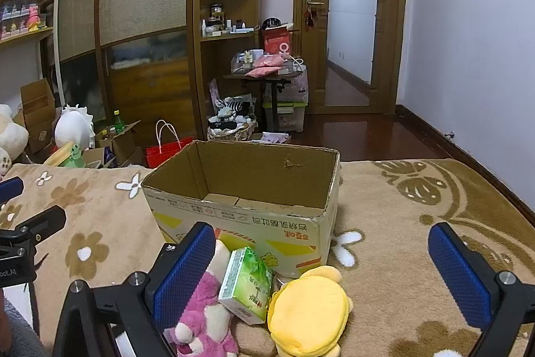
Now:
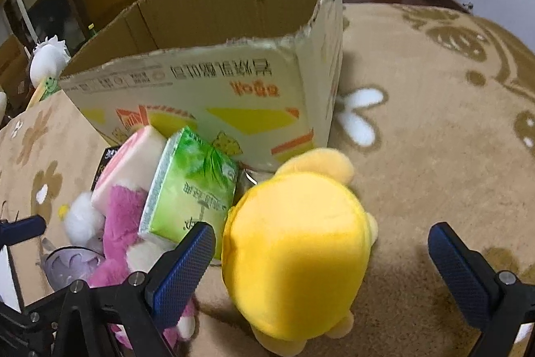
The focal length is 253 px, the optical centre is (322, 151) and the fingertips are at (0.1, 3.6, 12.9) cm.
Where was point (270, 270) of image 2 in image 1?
[298, 319]
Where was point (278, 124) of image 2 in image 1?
[303, 252]
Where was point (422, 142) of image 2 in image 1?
[384, 263]
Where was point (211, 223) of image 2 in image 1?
[260, 299]
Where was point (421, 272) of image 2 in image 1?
[380, 333]
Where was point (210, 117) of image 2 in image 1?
[266, 244]
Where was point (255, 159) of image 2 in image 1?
[284, 269]
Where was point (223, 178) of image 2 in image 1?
[266, 277]
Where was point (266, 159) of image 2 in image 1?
[292, 270]
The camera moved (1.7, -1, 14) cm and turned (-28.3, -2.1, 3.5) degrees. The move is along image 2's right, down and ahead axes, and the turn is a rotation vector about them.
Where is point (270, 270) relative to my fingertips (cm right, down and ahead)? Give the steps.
Same point in image 1: (298, 319)
Lens distortion: too large to triangulate
Estimated depth ≈ 10.5 cm
Right of the camera ≈ -2.4 cm
Down from the camera ≈ 5.4 cm
Offset = (right, down, depth) - fingertips = (-2.4, 5.4, 10.5) - (0.1, 3.6, 12.9) = (-2.5, 1.8, -2.4) cm
Would the fingertips close on that exact spot? maybe
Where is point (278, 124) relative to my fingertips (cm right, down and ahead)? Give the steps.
Same point in image 1: (303, 252)
Lens distortion: small
Without the rotation = (303, 252) rotated by (28.3, 2.1, -3.5) degrees = (315, 123)
Parallax in x = 315 - 278 = 37 px
Pixels from centre = 315 - 322 = -7 px
Depth = (focal length · move right - pixels from centre · move ahead) / parallax = (253 · 1.7 - (-7) · 14) / 37 = (430.1 - (-98)) / 37 = 528.1 / 37 = 14.3 cm
Right of the camera = (x - centre x) · depth / focal length = (278 - 322) · 14.3 / 253 = -2.5 cm
Down from the camera = (y - centre y) · depth / focal length = (124 - 151) · 14.3 / 253 = -1.5 cm
Offset = (right, down, depth) - fingertips = (-2.5, -1.5, 14.3) - (0.1, 3.6, 12.9) = (-2.6, -5.1, 1.4) cm
Would the fingertips close on that exact spot? no
